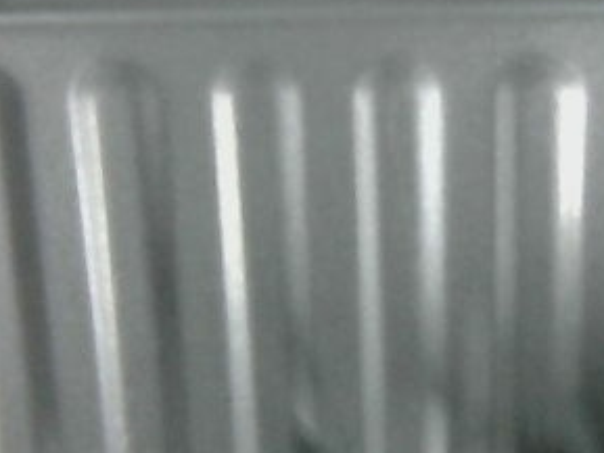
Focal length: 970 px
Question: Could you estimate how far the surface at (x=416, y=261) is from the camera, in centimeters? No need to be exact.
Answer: 14 cm.

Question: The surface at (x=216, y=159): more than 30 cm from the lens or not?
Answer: No.

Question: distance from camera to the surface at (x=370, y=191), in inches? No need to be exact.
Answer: 6 in.

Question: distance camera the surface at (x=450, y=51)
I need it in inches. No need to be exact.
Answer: 5 in.

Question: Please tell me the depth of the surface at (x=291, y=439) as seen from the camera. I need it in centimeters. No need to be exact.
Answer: 15 cm.

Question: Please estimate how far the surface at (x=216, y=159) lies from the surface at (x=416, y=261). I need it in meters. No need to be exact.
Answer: 0.03 m.

